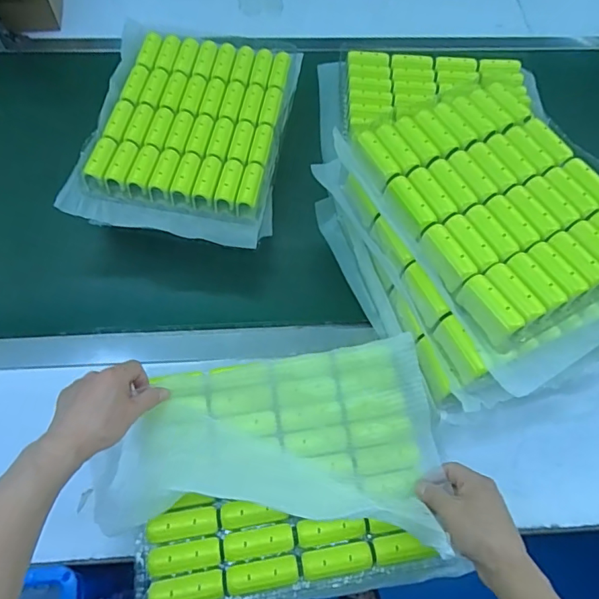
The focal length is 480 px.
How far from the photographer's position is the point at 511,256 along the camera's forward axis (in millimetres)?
569

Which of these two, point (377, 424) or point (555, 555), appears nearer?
point (377, 424)

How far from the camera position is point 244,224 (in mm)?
715

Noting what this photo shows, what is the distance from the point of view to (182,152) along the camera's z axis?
0.730 metres

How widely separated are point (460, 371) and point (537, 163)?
30.0 cm

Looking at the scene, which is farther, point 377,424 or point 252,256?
point 252,256

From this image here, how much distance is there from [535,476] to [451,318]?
0.868ft

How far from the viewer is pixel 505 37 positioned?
1041mm

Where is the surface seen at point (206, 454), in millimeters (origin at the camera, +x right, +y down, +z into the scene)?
(-106, 177, 550)

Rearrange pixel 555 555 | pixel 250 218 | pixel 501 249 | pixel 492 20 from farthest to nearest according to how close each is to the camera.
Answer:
pixel 555 555 > pixel 492 20 > pixel 250 218 > pixel 501 249

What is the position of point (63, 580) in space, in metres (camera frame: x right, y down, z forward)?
(-0.270, 0.321, 0.552)

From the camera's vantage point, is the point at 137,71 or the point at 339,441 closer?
the point at 339,441

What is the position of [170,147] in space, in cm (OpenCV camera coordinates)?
(-19.6, -23.0, 73.1)

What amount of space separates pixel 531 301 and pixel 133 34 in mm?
765

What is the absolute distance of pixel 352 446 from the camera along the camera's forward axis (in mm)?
589

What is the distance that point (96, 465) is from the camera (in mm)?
524

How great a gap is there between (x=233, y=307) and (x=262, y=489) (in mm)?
361

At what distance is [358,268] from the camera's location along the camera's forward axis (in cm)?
71.2

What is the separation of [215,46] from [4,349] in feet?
1.983

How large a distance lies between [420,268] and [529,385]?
18.2 cm

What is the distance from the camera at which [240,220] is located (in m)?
0.717

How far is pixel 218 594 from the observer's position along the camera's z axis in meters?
0.510

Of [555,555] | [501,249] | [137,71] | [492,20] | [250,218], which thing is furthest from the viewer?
[555,555]
